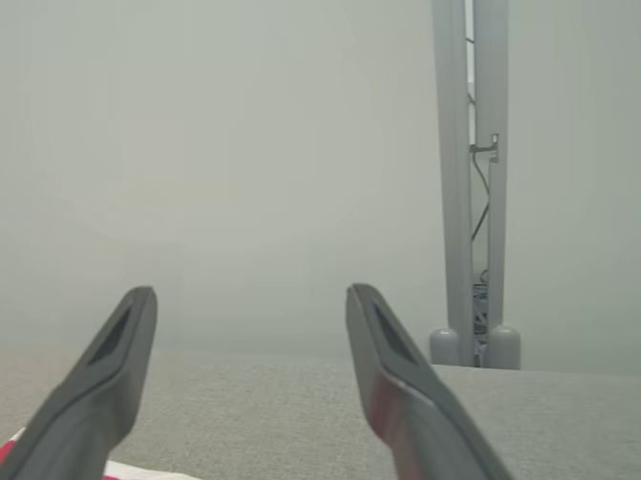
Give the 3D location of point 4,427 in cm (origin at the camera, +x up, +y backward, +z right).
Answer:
(-16.7, -37.2, -28.0)

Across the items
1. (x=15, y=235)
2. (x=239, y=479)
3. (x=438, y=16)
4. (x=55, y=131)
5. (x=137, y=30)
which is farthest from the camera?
(x=15, y=235)

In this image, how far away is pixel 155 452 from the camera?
0.33m

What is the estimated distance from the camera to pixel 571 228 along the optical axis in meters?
0.63

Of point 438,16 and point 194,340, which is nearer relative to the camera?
point 438,16

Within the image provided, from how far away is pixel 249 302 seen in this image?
29.58 inches

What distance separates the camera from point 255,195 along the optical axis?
68.4 centimetres

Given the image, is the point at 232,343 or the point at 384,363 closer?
the point at 384,363

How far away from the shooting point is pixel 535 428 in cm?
33.3

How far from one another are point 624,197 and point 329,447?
0.48m

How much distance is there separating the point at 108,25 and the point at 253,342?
0.53m

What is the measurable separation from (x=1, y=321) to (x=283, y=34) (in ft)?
2.65

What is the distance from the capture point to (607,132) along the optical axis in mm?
579

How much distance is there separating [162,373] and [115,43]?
18.82 inches

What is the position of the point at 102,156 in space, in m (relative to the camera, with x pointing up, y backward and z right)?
(0.135, -0.706, -0.345)

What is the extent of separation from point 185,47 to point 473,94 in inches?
14.69

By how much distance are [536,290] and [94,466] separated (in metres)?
0.68

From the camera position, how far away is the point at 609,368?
681 millimetres

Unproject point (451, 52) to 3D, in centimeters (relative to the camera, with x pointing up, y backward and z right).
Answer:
(21.7, -57.9, 14.8)

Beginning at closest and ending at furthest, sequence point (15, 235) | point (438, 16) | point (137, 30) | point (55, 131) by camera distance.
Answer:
point (438, 16) < point (137, 30) < point (55, 131) < point (15, 235)

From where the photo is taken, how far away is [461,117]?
0.61 metres

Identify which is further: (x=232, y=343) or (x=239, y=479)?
(x=232, y=343)

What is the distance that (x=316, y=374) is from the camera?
1.368 feet
